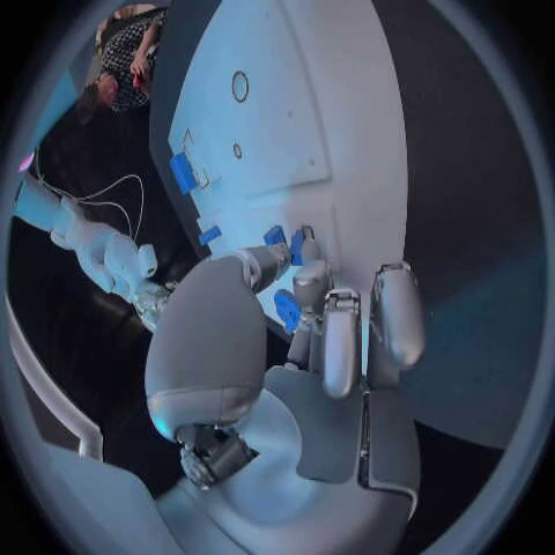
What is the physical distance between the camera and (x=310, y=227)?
0.13 metres

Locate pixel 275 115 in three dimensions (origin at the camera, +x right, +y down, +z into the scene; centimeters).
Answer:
(-0.3, -9.5, 9.1)

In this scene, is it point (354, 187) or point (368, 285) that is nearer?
point (354, 187)

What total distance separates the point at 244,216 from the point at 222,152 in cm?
7.2

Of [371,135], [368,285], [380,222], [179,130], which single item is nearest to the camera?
[371,135]

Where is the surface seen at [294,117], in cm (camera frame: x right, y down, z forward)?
(1.0, -8.7, 8.5)

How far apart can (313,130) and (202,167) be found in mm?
157

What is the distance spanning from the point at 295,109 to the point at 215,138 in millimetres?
111

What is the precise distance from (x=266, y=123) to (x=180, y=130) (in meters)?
0.20

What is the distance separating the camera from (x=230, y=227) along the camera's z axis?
240 millimetres

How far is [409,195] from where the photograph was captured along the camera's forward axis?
70 mm

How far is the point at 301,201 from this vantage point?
127 millimetres

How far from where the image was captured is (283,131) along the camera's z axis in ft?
0.31

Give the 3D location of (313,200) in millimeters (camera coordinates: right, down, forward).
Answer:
(27, -50, 119)

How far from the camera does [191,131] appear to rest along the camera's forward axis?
5.97 inches

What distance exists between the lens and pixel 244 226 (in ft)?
0.69

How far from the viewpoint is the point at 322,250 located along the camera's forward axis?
0.14m

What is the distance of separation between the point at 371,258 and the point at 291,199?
3.08 inches

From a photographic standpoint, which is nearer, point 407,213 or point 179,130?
point 407,213

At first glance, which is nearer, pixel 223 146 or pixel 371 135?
pixel 371 135

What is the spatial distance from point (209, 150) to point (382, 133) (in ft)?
0.62

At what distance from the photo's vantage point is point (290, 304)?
22.2 centimetres

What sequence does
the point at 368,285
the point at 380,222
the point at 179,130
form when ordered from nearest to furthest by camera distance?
1. the point at 380,222
2. the point at 368,285
3. the point at 179,130
